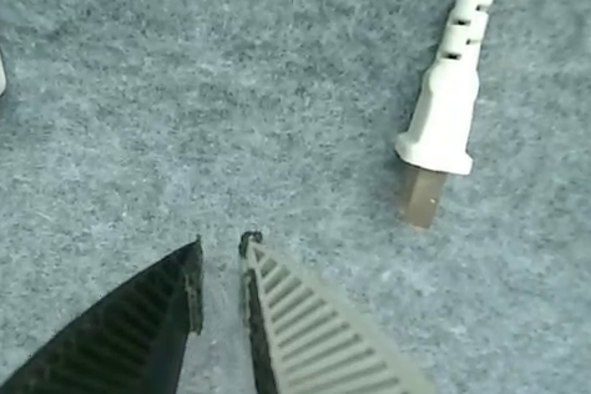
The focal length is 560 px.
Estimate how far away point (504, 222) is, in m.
0.15
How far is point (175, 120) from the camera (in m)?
0.14
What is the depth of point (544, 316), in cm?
15.8
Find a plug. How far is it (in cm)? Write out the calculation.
Position in the image: (433, 148)
Edges: (424, 226), (452, 8)
Size in the image = sqrt((452 - 424)^2 + (226 - 8)^2) = 220 px
Physical size: about 4.8 cm
Distance = focal length * physical size / size in the image = 560 * 4.8 / 220 = 12.2 cm
